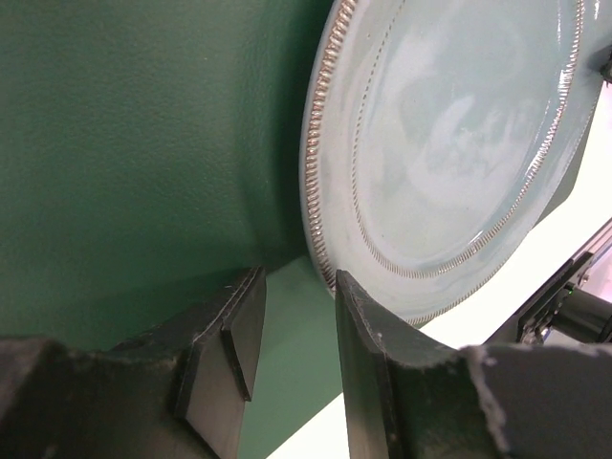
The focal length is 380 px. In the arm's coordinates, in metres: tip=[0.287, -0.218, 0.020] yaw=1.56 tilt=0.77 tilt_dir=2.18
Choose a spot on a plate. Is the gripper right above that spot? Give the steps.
Plate: pixel (449, 109)
Going straight down, the gripper lands at: (281, 260)
Gap right in the picture ≈ 0.087 m
Gap up in the picture ≈ 0.054 m
Picture right, in the arm's axes = (cos(yaw), sin(yaw)) = (cos(1.56), sin(1.56)) = (0.011, 1.000)
Picture up, in the arm's axes = (-sin(yaw), cos(yaw)) = (-1.000, 0.011)
Move = gap right × picture right + gap up × picture up = 0.087 × (0.011, 1.000) + 0.054 × (-1.000, 0.011) = (-0.053, 0.088) m
New position = tip + move = (0.287, -0.218) + (-0.053, 0.088) = (0.234, -0.130) m
Distance to move = √((-0.053)² + 0.088²) = 0.103 m
Lined up (within 0.02 m)? 0.103 ≥ 0.02, so no
